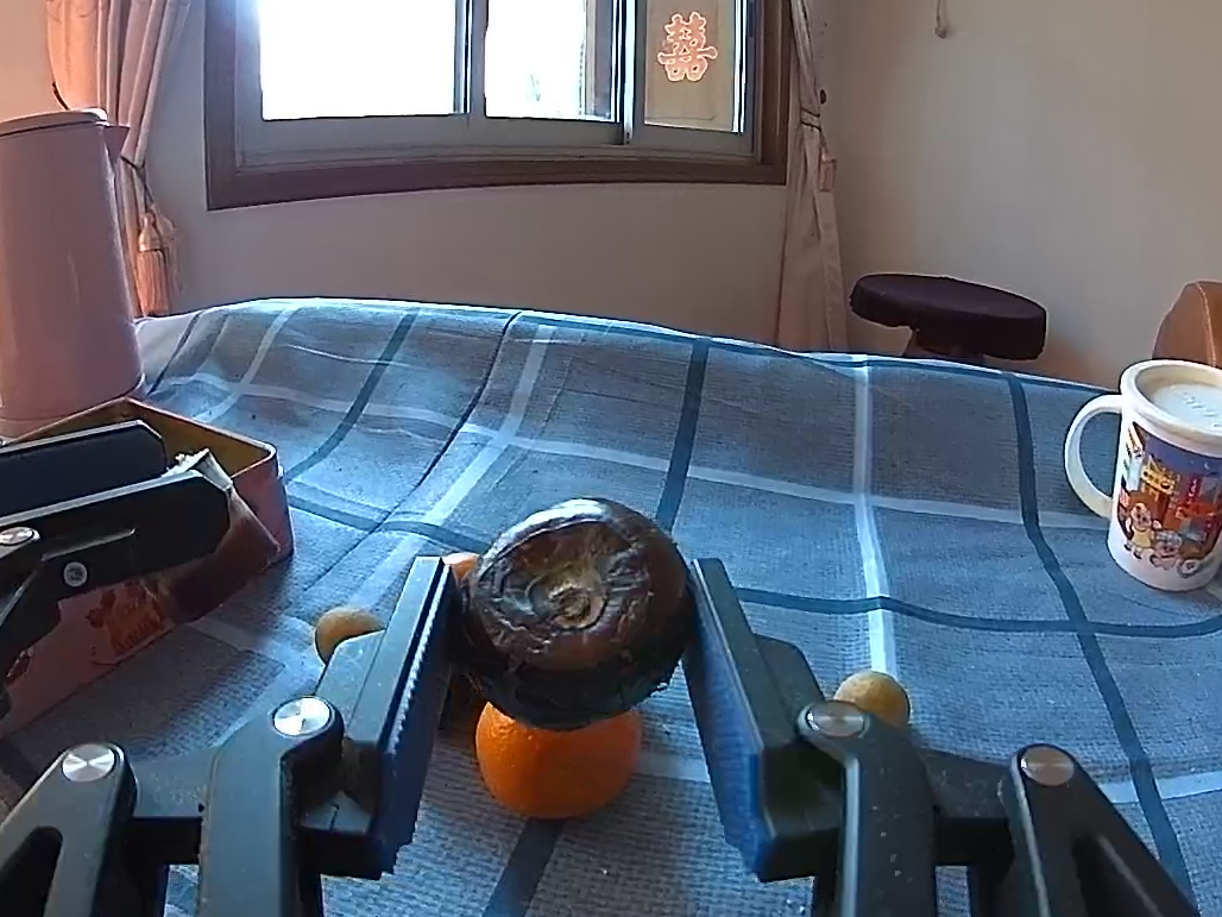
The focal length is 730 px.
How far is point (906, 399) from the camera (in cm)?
40.2
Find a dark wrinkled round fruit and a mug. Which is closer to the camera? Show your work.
Dark wrinkled round fruit: at (575, 613), depth ≈ 10.4 cm
Mug: at (1183, 458), depth ≈ 24.7 cm
Depths: 10.4 < 24.7
Closer: dark wrinkled round fruit
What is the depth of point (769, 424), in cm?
41.3
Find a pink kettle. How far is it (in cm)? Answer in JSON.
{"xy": [41, 237], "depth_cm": 40.6}
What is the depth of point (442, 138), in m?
1.50
